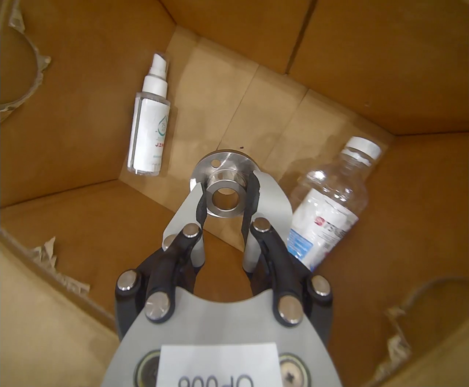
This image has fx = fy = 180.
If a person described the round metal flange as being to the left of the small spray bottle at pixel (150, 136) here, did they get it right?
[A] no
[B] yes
[A] no

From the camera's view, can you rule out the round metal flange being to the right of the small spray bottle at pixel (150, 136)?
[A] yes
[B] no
[B] no

